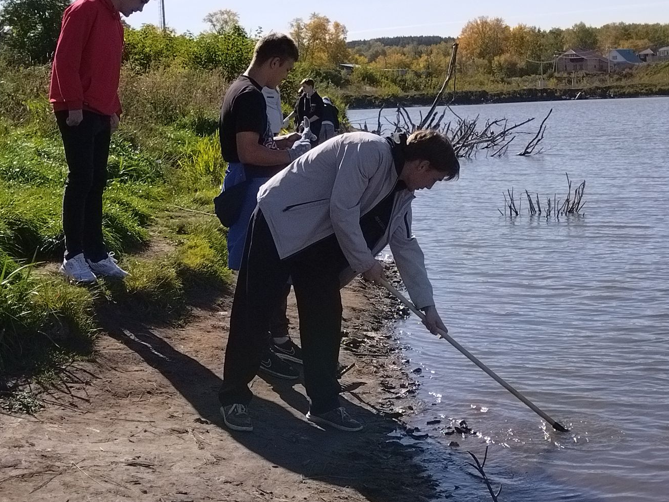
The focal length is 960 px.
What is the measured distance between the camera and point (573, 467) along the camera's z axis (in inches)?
206

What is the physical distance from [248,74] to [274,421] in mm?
1959

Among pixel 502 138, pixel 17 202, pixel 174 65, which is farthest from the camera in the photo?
pixel 502 138

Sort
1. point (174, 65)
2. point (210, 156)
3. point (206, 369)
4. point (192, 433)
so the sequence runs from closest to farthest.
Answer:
point (192, 433), point (206, 369), point (210, 156), point (174, 65)

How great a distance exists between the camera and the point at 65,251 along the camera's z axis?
245 inches

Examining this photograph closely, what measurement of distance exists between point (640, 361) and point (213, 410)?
3626 millimetres

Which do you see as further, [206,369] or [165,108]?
[165,108]

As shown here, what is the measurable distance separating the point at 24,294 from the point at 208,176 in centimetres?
598

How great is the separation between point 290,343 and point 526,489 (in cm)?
192

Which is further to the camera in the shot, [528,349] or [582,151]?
[582,151]

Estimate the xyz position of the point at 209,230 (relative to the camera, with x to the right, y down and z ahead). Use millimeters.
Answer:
(-1105, -180, 8481)

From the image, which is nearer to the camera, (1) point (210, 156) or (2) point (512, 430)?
(2) point (512, 430)

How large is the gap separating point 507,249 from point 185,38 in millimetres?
16024

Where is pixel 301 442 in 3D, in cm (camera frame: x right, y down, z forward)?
(-17, 99, 497)

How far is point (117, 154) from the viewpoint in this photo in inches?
428

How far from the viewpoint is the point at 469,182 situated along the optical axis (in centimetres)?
2241

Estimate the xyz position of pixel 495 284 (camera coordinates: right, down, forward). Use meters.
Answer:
(1.72, 0.36, 10.20)

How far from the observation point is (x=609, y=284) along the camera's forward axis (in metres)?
10.1

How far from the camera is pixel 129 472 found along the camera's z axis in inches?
165

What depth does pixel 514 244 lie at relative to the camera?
12.8m

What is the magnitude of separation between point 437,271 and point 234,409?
6238 millimetres

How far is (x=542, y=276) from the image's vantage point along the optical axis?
34.7 ft

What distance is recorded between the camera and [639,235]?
13.1 metres
